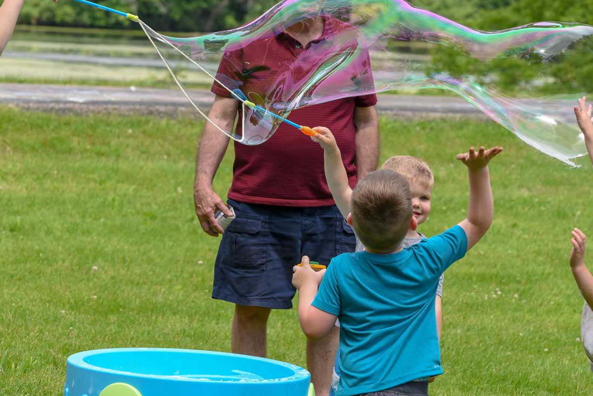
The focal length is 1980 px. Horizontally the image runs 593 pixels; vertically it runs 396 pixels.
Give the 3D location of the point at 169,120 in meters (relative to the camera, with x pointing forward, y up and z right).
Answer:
(25.04, 0.97, -1.61)

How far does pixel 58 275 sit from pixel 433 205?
6.42m

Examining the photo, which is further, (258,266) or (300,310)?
(258,266)

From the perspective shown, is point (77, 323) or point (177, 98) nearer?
point (77, 323)

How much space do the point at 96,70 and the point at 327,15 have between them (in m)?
38.3

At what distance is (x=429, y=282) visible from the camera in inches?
231

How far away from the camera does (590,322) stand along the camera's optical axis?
22.4ft

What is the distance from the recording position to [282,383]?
560cm

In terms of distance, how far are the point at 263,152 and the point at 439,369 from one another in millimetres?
2371

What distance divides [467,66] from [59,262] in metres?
6.75

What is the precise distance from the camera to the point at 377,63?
8322 millimetres

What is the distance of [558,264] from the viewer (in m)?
16.1

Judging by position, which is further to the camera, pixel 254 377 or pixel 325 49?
pixel 325 49

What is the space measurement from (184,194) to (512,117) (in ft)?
38.8

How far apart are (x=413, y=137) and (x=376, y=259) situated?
19.6 metres

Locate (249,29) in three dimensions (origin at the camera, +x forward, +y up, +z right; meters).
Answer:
(8.32, 0.71, -0.20)

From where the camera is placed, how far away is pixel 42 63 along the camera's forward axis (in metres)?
48.2

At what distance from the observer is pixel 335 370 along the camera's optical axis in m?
7.17

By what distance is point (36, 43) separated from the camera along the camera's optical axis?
65.1 m

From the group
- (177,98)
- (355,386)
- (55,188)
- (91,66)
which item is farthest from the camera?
(91,66)

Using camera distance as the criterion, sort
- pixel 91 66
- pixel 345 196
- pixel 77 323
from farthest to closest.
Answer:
pixel 91 66
pixel 77 323
pixel 345 196

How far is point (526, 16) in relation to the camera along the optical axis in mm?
50576

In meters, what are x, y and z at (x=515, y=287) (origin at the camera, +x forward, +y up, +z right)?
(14.69, -0.66, 1.62)
